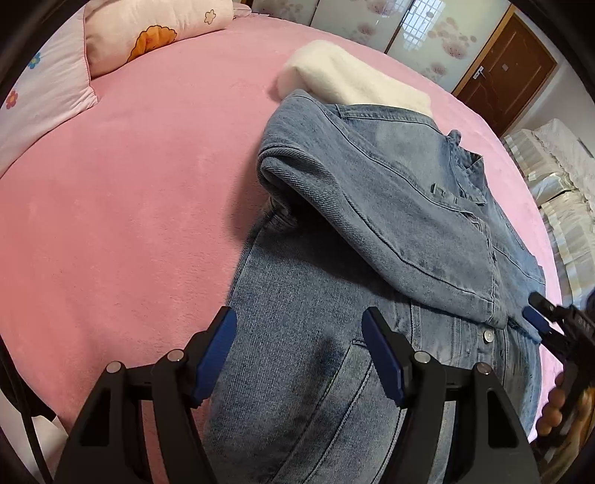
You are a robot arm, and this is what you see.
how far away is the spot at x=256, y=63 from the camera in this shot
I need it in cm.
~35.0 centimeters
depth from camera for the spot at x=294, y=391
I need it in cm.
~12.2 centimeters
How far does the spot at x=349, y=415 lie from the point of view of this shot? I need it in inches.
~4.9 inches
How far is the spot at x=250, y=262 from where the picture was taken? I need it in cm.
~15.4 centimeters
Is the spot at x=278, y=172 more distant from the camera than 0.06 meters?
yep
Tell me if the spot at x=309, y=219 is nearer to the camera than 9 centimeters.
nope
